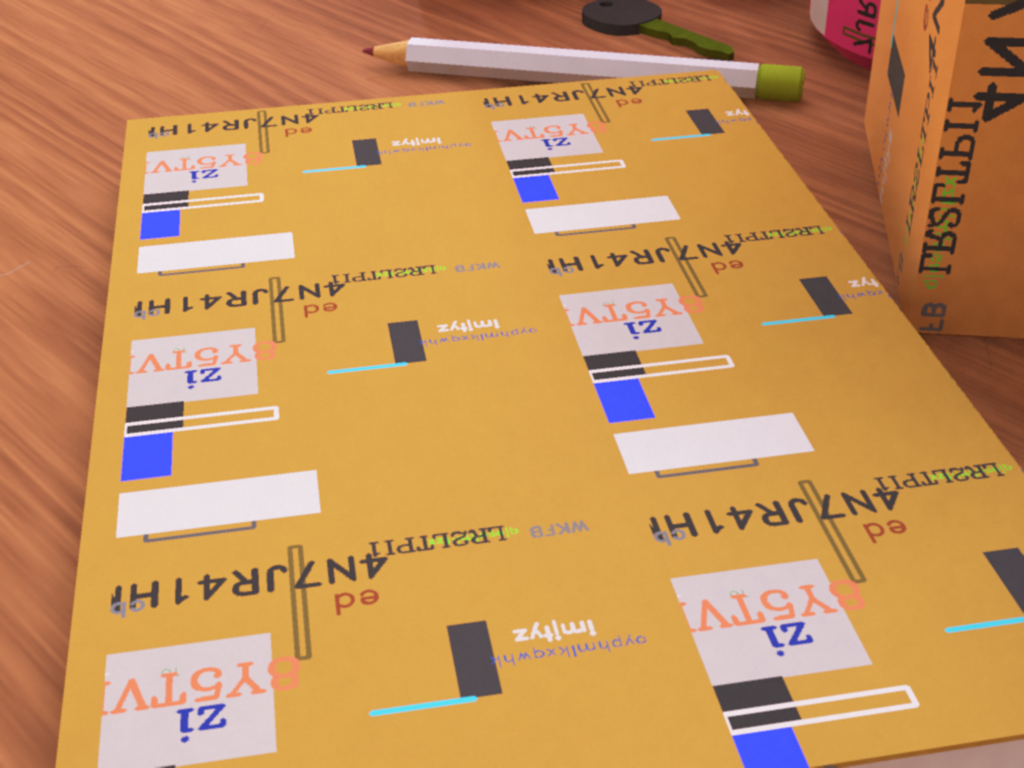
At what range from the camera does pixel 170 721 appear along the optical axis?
0.570ft

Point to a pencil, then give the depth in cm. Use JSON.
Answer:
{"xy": [582, 65], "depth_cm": 36.3}

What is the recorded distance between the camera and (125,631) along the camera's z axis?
0.612ft

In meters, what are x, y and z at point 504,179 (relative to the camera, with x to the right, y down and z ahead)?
(-0.002, -0.043, 0.292)

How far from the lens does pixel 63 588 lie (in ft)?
0.706

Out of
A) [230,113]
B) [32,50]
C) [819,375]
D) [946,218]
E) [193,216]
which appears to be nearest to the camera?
[819,375]

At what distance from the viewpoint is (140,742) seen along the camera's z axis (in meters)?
0.171

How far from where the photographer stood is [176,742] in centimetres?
17.1

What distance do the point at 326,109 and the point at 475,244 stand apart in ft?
0.239

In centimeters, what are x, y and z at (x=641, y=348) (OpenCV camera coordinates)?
(2.2, -0.6, 24.0)

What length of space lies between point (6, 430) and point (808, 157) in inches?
7.50

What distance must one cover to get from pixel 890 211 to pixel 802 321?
0.064m

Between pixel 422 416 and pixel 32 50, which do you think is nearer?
pixel 422 416

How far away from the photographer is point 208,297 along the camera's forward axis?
25.6cm

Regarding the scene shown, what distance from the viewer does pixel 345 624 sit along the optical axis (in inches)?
7.36

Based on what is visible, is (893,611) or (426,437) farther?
(426,437)

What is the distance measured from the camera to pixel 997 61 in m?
0.236
